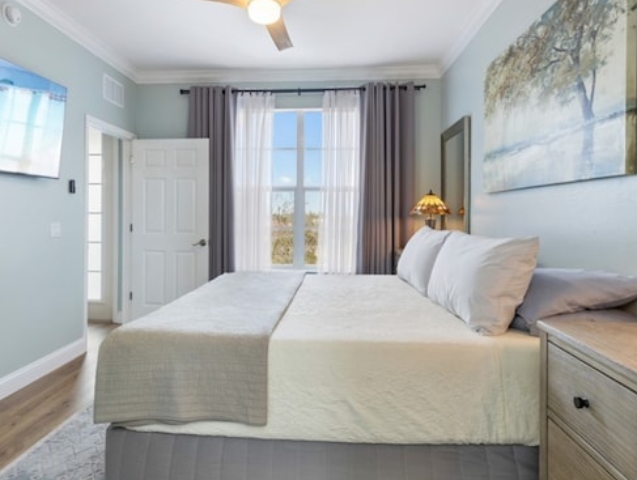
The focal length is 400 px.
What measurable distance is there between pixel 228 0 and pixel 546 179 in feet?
6.54

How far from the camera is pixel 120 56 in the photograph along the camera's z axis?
3.72 meters

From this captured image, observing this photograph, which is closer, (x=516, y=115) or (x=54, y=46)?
(x=516, y=115)

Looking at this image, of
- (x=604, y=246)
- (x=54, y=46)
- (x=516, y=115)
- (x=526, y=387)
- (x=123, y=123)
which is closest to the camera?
(x=526, y=387)

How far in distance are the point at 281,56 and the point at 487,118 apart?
201 centimetres

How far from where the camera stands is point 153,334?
58.0 inches

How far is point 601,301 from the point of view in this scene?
59.1 inches

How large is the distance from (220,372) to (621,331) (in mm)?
1260

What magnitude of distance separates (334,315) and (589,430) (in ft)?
3.24

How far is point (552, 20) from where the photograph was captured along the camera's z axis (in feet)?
6.64

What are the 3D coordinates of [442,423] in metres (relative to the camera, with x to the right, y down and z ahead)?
(0.42, 0.63, 1.43)

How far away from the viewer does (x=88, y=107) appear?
3.34 metres

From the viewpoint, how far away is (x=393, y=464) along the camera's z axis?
1.45m

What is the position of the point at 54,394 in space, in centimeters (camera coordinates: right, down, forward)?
(-178, 103, 260)

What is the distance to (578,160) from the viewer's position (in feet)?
5.98

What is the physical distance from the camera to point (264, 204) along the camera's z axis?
166 inches

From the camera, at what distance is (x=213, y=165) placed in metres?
4.15

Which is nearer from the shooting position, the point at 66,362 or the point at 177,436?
the point at 177,436

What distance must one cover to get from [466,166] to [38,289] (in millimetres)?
3477

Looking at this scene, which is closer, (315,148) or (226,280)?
(226,280)

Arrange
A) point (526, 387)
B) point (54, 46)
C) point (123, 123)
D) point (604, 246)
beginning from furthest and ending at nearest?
point (123, 123) > point (54, 46) > point (604, 246) > point (526, 387)

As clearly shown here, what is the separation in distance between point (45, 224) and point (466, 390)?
3.03 m

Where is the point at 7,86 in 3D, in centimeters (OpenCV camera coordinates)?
(-194, -95, 231)
